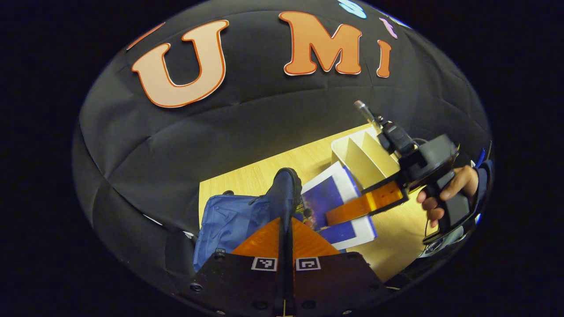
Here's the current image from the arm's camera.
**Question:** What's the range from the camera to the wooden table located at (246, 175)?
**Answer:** approximately 625 mm

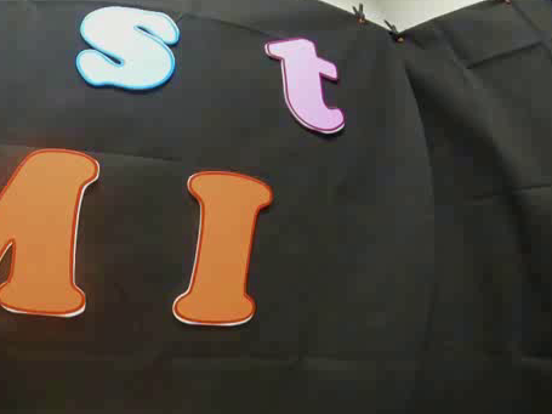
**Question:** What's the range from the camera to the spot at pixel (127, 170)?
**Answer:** approximately 632 mm

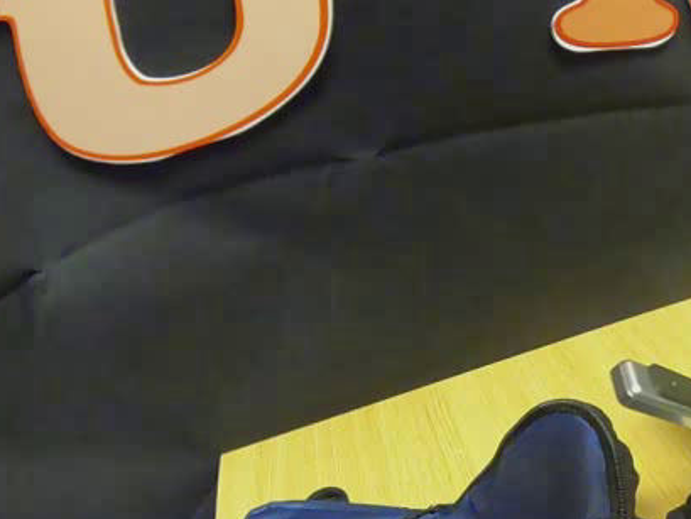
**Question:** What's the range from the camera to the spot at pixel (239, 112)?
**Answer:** approximately 456 mm

